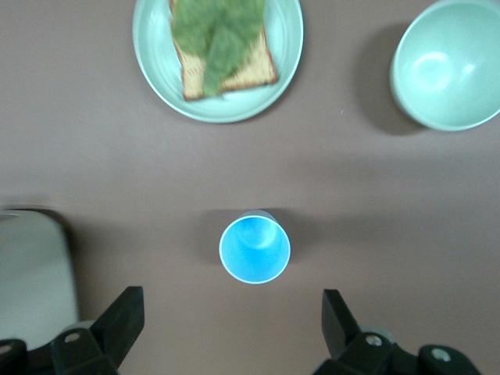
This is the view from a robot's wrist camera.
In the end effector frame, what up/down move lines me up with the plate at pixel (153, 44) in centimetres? Up: 22.2 centimetres.
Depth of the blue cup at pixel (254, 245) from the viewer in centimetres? Approx. 41.3 centimetres.
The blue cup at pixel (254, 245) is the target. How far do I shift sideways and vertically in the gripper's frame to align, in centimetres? Right: 1.2 centimetres / down: 3.4 centimetres.
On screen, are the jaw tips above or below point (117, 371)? Above.
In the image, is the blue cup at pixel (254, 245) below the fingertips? No.
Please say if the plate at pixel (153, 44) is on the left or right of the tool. Left.
